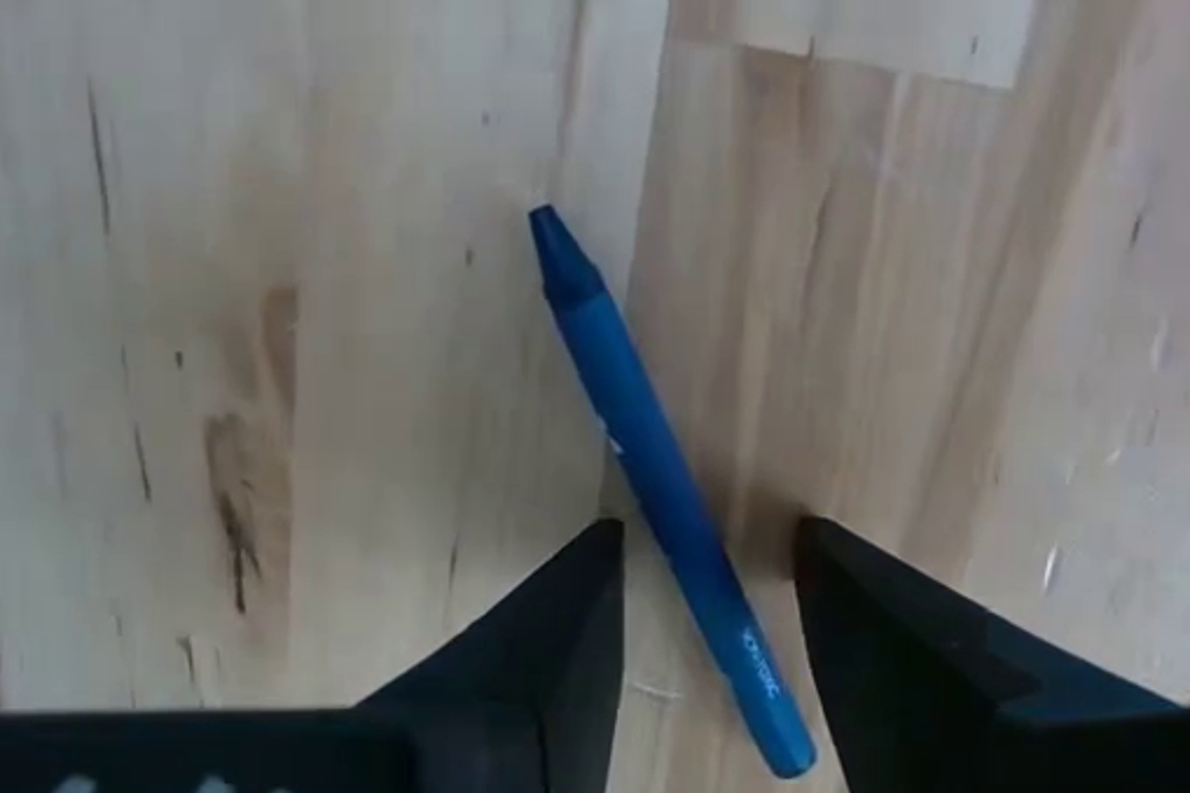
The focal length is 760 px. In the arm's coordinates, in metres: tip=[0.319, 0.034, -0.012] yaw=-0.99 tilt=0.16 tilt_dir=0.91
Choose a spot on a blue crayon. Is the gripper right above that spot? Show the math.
Blue crayon: at (660, 492)
Where the gripper would land: (724, 552)
Gap right in the picture ~ -0.009 m
Gap up in the picture ~ 0.010 m
Picture right, in the arm's axes = (cos(yaw), sin(yaw)) = (cos(-0.99), sin(-0.99)) = (0.549, -0.836)
Picture up, in the arm's axes = (-sin(yaw), cos(yaw)) = (0.836, 0.549)
Move = gap right * picture right + gap up * picture up = -0.009 * (0.549, -0.836) + 0.010 * (0.836, 0.549) = (0.003, 0.013) m
Goal = tip + move = (0.319, 0.034) + (0.003, 0.013) = (0.322, 0.047) m
Distance to move = sqrt(0.003**2 + 0.013**2) = 0.013 m
Lined up (within 0.02 m)? 0.013 < 0.02, so yes
